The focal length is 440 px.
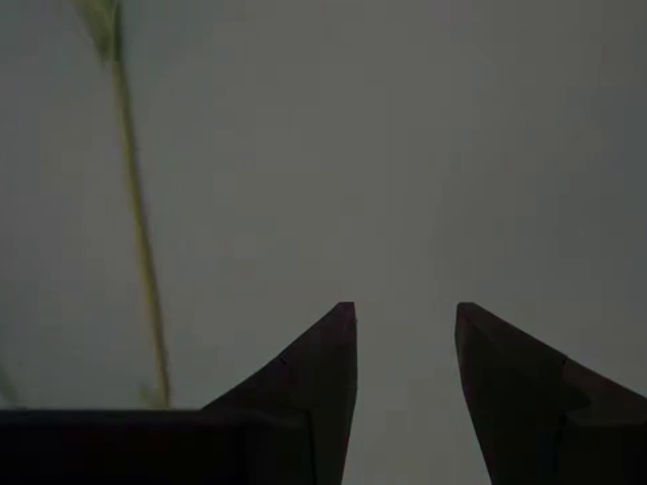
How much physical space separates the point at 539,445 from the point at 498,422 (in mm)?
15

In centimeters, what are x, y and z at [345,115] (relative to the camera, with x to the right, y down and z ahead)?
(0.9, -5.1, 17.4)

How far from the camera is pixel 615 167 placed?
0.130 m

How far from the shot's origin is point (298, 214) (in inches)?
7.65

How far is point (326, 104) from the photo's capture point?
0.178 m

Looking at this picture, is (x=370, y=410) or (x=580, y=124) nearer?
(x=580, y=124)

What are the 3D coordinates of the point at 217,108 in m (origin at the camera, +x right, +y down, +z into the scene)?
(-0.048, -0.061, 0.206)

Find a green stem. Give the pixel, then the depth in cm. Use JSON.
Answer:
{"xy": [135, 202], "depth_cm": 24.6}

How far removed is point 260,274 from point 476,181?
0.109 meters

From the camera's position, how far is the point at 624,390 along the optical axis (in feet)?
0.197

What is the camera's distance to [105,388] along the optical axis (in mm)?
295

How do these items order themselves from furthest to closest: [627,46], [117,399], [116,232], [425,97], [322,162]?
[117,399], [116,232], [322,162], [425,97], [627,46]

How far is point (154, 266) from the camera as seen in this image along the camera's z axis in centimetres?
24.9

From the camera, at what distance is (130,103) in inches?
9.23

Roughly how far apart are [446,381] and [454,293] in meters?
0.038

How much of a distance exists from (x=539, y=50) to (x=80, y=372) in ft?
1.060

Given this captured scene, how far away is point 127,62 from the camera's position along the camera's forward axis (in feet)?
0.752

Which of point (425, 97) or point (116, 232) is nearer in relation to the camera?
point (425, 97)
